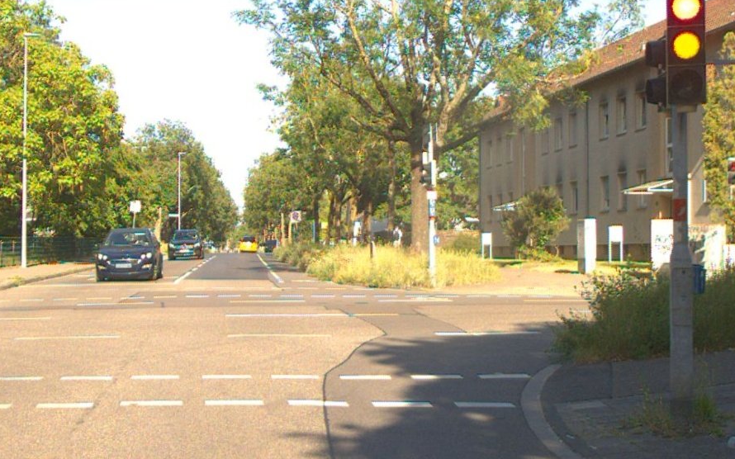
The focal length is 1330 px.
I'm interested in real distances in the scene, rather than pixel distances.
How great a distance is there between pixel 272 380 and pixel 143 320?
8.70 meters

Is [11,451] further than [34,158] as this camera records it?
No

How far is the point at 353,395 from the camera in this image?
11.8 m

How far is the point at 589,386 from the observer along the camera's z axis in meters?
12.3

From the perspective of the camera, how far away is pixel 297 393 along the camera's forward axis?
1178 cm

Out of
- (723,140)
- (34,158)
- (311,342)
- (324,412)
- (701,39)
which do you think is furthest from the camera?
(34,158)

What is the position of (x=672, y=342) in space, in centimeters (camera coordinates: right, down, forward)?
(320, 113, 1427)

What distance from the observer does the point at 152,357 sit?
1506 centimetres

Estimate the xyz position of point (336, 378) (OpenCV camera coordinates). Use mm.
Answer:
(-307, 1401, 13194)

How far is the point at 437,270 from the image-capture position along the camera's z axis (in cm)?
3313

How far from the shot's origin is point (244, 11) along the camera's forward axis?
38647mm

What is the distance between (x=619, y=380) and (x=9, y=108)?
137 feet

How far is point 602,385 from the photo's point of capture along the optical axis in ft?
40.5

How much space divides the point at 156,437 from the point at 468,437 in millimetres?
2264

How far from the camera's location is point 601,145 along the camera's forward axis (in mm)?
54110

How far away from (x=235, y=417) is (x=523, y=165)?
55582 mm

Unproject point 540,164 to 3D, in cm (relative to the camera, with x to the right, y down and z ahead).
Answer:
(798, -285, 6237)

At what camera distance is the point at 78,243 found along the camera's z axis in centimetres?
6966

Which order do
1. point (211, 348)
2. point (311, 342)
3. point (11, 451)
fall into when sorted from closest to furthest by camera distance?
point (11, 451) < point (211, 348) < point (311, 342)

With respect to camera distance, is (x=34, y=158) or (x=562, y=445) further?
(x=34, y=158)

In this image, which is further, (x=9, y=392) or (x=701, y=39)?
(x=701, y=39)

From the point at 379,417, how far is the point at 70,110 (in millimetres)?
43662

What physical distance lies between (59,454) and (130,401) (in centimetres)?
257
